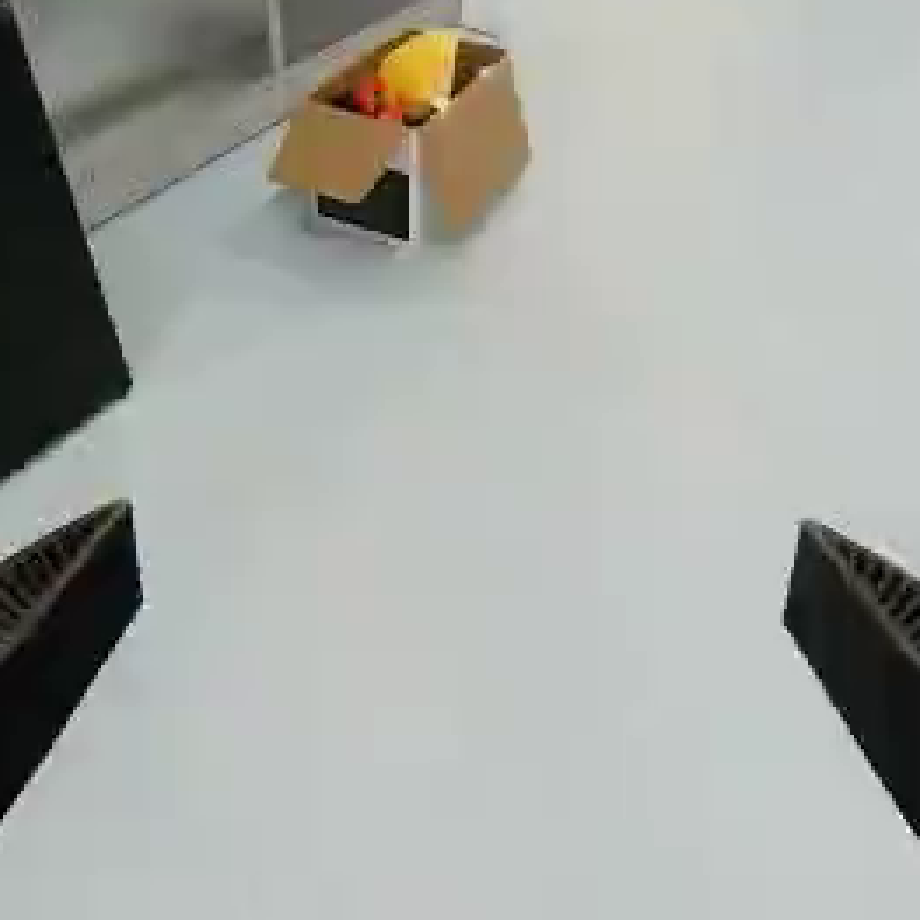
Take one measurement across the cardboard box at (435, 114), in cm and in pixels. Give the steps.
True span ≈ 55.5 cm
Opposite edges: (327, 223), (500, 50)
Apparent span = √((500 − 327)² + (223 − 50)²) = 245 px
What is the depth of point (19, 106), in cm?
104.1
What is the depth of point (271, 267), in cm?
171.6
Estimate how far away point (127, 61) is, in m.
1.732
